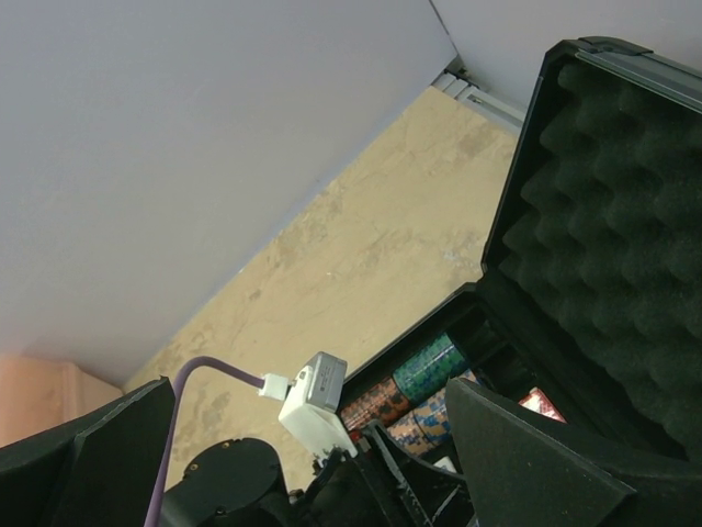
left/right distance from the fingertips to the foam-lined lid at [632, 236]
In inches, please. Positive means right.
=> +8.4
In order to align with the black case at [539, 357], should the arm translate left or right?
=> right
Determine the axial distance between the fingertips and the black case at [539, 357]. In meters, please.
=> 0.156
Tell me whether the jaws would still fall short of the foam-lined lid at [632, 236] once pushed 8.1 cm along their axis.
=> Yes
